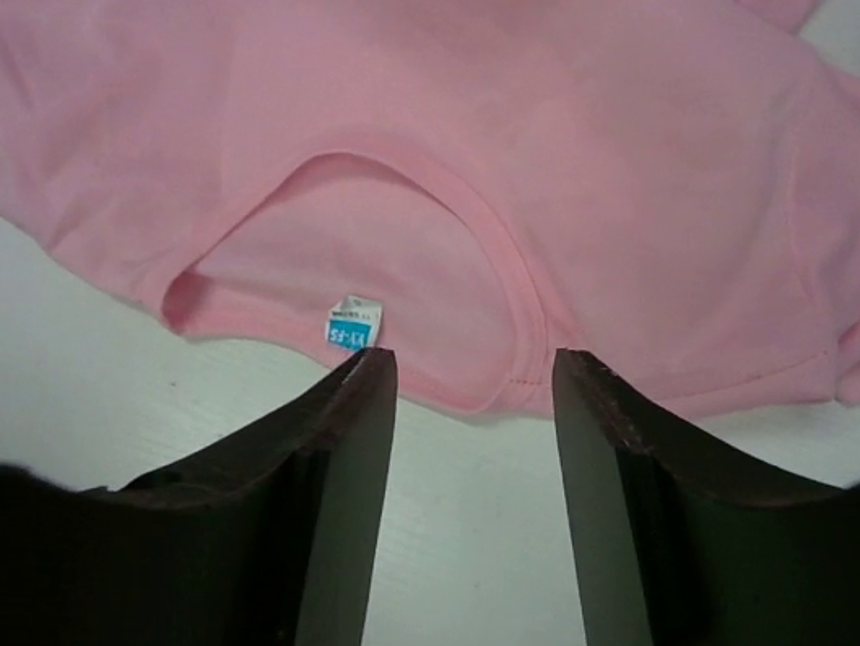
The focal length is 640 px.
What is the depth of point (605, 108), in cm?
28.7
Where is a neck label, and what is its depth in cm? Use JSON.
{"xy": [350, 323], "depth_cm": 29.8}
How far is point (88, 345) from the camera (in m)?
0.319
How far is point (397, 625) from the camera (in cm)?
28.8
